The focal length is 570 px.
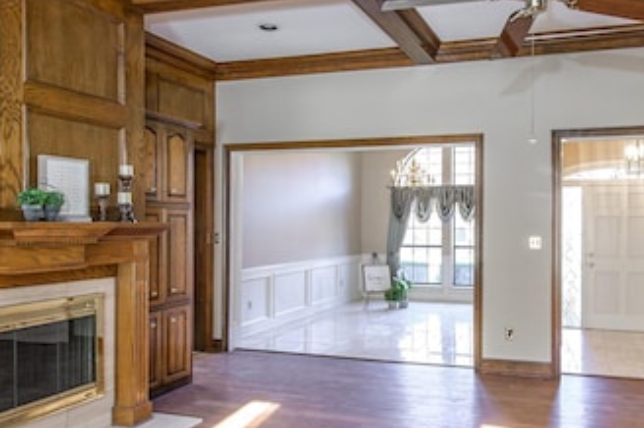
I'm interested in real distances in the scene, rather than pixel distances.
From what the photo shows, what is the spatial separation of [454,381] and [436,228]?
5.68m

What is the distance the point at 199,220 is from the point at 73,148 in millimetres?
2525

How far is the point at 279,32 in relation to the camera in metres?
5.07

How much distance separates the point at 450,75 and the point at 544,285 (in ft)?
7.09

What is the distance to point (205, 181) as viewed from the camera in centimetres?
642

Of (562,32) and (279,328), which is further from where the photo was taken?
(279,328)

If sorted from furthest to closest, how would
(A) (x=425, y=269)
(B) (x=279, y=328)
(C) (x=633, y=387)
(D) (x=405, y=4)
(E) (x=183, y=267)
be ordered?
1. (A) (x=425, y=269)
2. (B) (x=279, y=328)
3. (E) (x=183, y=267)
4. (C) (x=633, y=387)
5. (D) (x=405, y=4)

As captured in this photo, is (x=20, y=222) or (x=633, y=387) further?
(x=633, y=387)

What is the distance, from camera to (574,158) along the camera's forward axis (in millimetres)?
6886

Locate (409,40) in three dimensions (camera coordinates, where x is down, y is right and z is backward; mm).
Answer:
(-1417, 731, -4551)

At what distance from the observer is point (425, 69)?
5.36 m

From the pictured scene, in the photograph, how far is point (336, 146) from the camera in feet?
19.0

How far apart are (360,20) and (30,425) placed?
3533 mm

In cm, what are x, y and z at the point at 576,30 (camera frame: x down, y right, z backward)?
(-157, 217, -451)

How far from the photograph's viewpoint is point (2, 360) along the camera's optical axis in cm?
353

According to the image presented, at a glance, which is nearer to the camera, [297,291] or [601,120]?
[601,120]

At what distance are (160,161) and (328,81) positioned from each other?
1.89 m

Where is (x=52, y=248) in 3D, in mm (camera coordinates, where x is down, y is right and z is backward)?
(189, -1458, -3491)

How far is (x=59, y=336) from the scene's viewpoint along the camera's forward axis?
3857mm

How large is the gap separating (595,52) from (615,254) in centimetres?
328

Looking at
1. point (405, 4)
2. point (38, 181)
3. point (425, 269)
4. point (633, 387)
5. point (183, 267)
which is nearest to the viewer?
point (405, 4)

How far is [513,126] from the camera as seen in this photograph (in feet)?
16.5

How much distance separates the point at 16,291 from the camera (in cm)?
357
